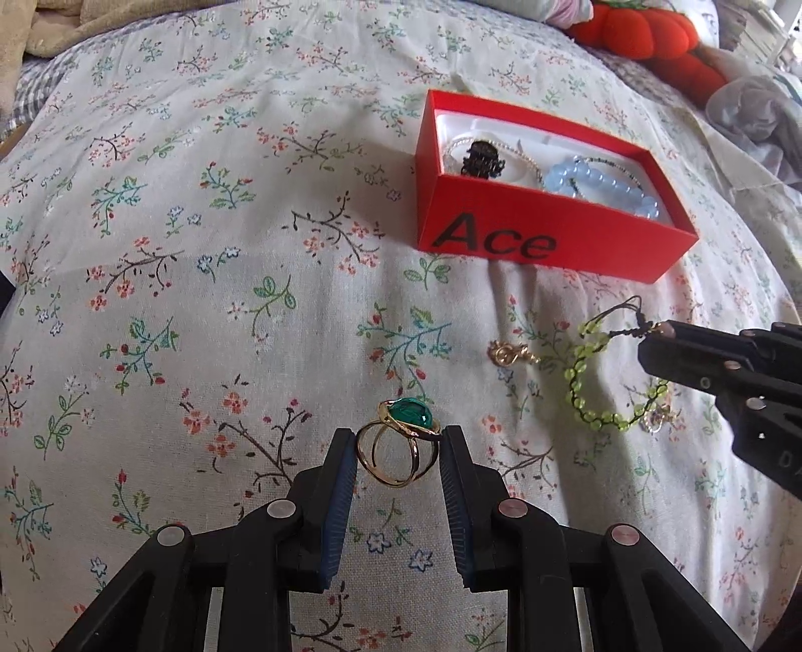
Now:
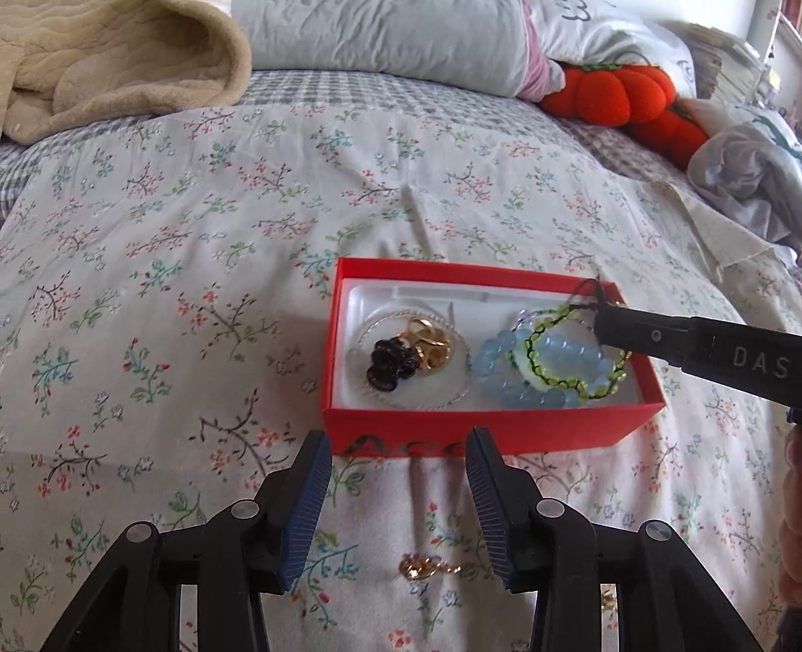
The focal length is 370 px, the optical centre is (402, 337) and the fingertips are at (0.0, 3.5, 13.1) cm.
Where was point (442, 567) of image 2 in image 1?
[525, 355]
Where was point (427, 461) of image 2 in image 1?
[504, 264]
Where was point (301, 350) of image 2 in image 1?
[384, 169]
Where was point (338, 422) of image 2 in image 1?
[446, 191]
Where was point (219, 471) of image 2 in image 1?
[313, 254]
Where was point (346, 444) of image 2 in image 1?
[444, 225]
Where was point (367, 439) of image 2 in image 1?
[462, 222]
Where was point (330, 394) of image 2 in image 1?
[439, 169]
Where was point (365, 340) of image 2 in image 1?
[452, 151]
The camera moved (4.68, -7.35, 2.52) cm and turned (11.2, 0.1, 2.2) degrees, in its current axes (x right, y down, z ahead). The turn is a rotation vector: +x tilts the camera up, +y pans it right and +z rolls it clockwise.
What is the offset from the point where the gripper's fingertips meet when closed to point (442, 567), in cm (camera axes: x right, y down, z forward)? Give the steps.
In image 1: (525, 355)
Lens distortion: too large to triangulate
Depth ≈ 16.3 cm
Right of the camera ≈ 2.0 cm
Down from the camera ≈ 11.8 cm
From the fingertips = (right, down, depth) − fingertips = (2.0, 11.8, 16.3) − (0.0, 3.5, 13.1) = (2.0, 8.3, 3.2) cm
Between the fingers? no
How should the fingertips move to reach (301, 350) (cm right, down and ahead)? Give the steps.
In image 1: (384, 169)
Lens distortion: too large to triangulate
Depth ≈ 22.2 cm
Right of the camera ≈ -6.3 cm
Down from the camera ≈ 0.8 cm
From the fingertips = (right, down, depth) − fingertips = (-6.3, 0.8, 22.2) − (0.0, 3.5, 13.1) = (-6.3, -2.7, 9.1) cm
Between the fingers? no
